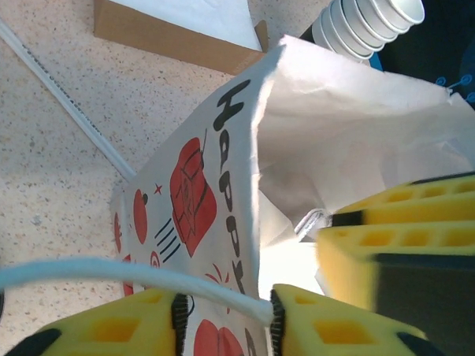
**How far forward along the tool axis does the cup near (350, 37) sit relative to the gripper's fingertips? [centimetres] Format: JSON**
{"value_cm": 34.8}

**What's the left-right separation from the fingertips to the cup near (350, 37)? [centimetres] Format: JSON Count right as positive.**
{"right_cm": 14.8}

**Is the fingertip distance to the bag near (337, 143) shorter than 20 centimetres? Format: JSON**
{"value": true}

